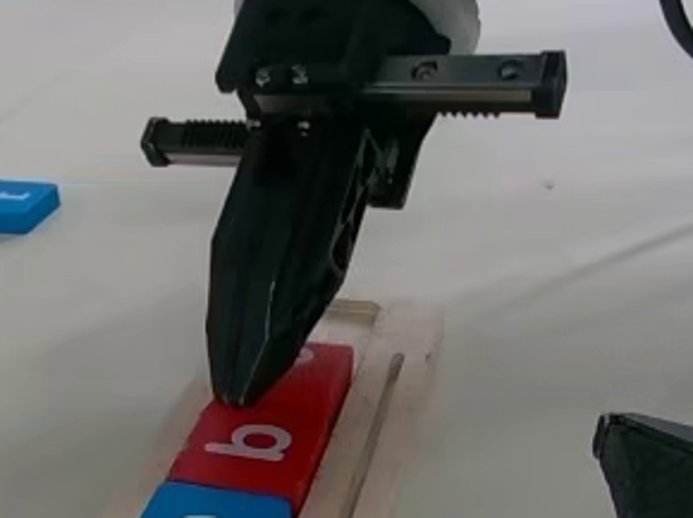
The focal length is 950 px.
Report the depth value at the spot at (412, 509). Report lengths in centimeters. I'd estimate 21.9 cm.
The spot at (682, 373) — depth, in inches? It's roughly 10.6 in from the lens.
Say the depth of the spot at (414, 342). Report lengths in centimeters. Estimated at 26.7 cm.
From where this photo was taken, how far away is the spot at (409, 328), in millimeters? Estimated at 274 mm.
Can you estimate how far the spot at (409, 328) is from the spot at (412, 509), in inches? 2.6 in
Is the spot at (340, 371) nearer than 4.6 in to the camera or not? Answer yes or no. No
